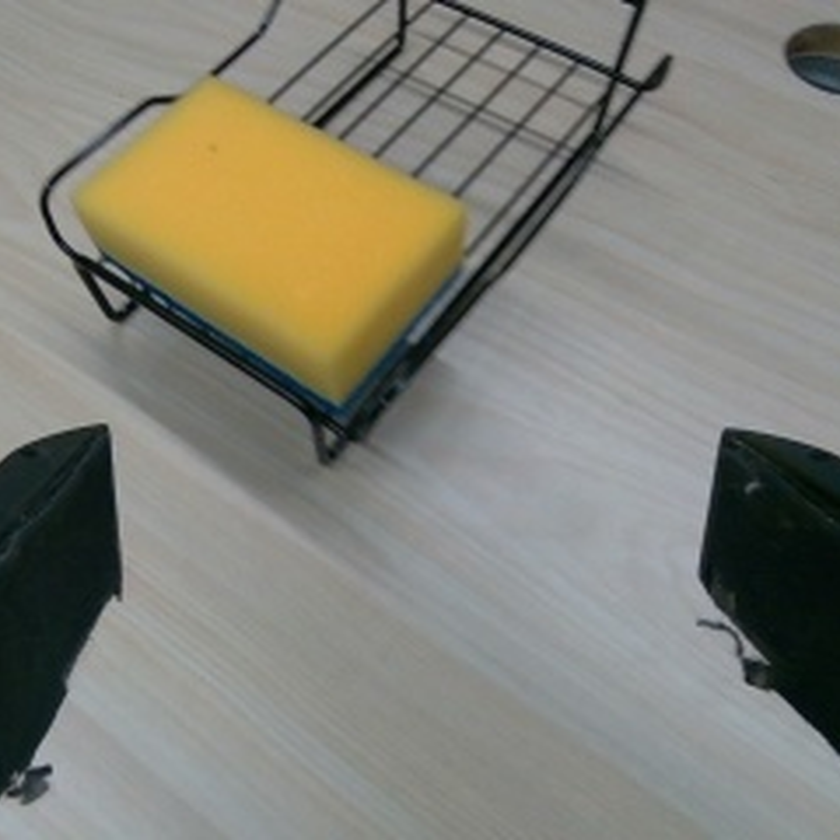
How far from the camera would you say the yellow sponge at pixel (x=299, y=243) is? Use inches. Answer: 9.1in.
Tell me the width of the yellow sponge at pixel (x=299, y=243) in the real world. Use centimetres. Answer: 7.2cm.
